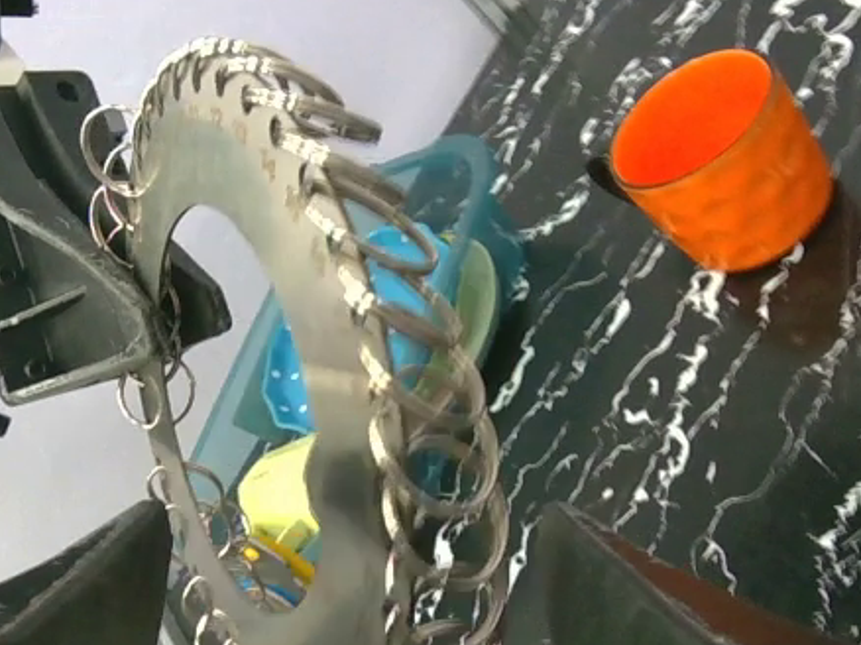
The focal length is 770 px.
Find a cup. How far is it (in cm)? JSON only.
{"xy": [722, 195], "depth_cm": 38.0}
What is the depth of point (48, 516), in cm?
76.3
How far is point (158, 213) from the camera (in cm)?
17.4
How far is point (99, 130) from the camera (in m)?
0.246
